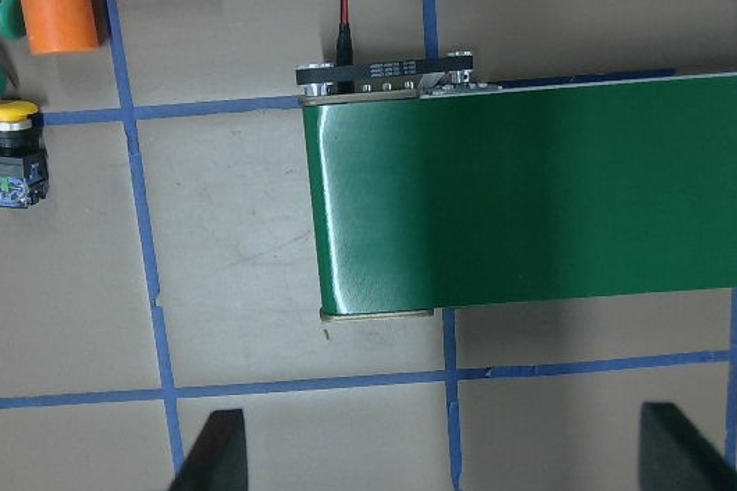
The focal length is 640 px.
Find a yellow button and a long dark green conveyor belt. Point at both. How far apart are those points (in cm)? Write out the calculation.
Yellow button: pixel (9, 110), depth ≈ 48.1 cm
Long dark green conveyor belt: pixel (676, 182), depth ≈ 44.1 cm
Gap in the image plane ≈ 48.3 cm
Depth gap = 48.1 - 44.1 = 4.0 cm
Total distance = sqrt(gap in the image plane^2 + depth gap^2) = sqrt(48.3^2 + 4.0^2) = 48.5 cm
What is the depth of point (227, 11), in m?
0.488
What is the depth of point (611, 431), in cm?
55.7
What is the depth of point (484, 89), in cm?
43.3
